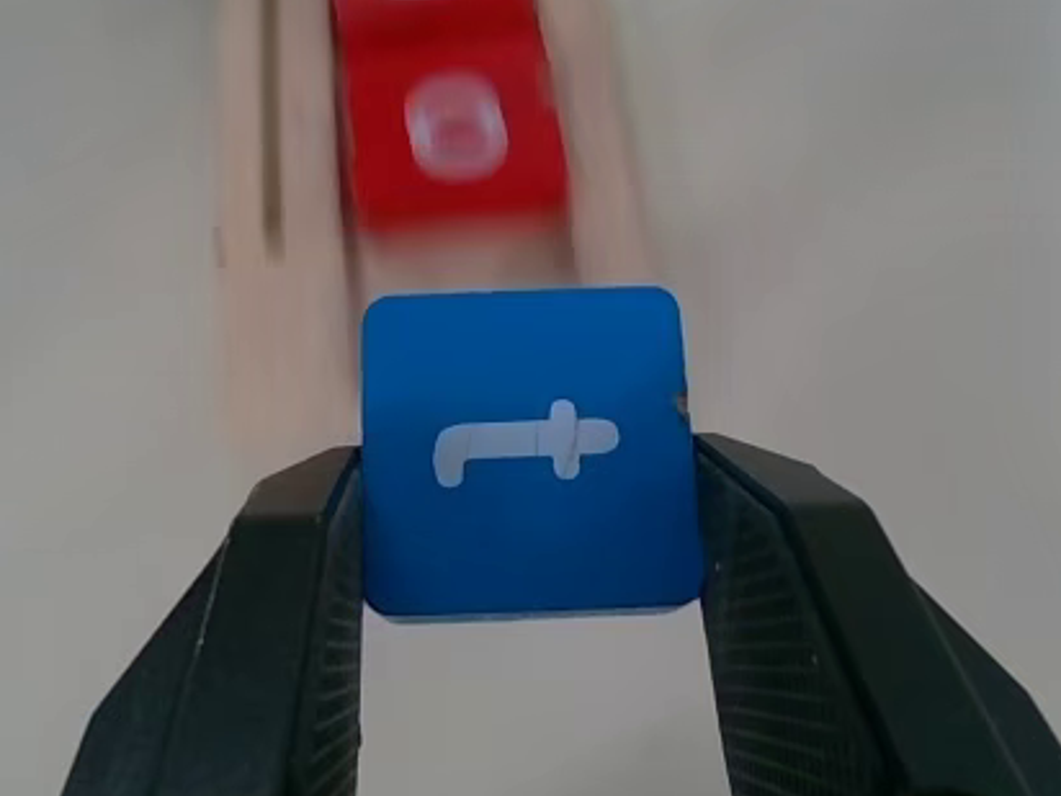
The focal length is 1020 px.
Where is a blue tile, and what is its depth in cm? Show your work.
Pixel: (529, 488)
Endpoints: (363, 460), (692, 445)
Size in pixels = √((692 - 363)² + (460 - 445)²) = 329 px
True size ≈ 3.1 cm
Distance = focal length · true size / size in pixels = 1020 · 3.1 / 329 = 9.6 cm
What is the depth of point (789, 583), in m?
0.071
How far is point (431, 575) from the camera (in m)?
0.093
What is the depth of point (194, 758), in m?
0.060
